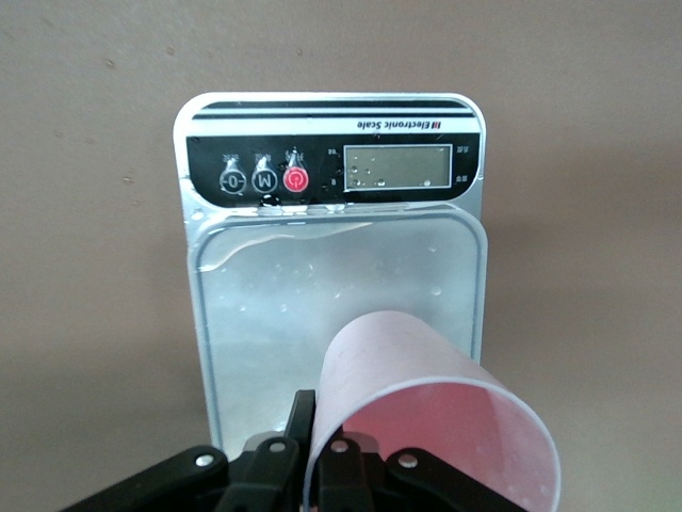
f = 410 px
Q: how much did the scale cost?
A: i can't tell what it cost from a photo.
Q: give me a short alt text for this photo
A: pink cup and a wet electronic scale
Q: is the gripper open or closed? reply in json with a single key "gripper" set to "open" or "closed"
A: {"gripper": "closed"}
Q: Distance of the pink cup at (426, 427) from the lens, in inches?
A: 7.5 in
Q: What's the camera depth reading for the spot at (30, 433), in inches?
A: 9.0 in
